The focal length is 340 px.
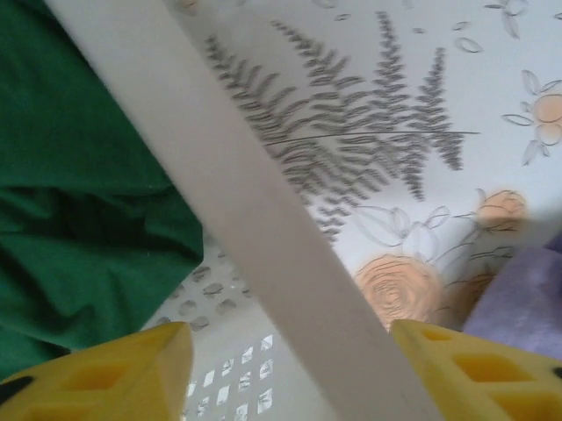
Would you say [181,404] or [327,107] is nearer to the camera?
[181,404]

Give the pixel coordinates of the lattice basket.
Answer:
(246,220)

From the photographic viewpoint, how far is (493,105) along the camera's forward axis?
136 millimetres

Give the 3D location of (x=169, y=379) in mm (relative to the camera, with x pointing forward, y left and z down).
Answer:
(78, 27, 39)

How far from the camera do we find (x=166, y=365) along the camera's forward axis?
0.077 meters

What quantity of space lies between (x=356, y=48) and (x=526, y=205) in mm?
95

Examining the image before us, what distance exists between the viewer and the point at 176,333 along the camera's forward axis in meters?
0.083

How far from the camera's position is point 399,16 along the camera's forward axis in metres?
0.136

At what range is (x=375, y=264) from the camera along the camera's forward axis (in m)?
0.151

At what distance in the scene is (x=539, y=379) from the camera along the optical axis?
0.197 feet

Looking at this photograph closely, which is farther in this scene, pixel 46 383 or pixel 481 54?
pixel 481 54

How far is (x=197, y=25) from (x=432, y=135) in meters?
0.111

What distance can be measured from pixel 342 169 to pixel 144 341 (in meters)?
0.102

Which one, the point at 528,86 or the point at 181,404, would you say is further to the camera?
the point at 528,86

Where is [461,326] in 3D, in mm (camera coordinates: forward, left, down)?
(150, -78, 51)

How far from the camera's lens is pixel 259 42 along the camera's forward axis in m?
0.145

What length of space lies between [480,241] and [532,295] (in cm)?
2.9

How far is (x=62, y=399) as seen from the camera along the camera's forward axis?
58mm
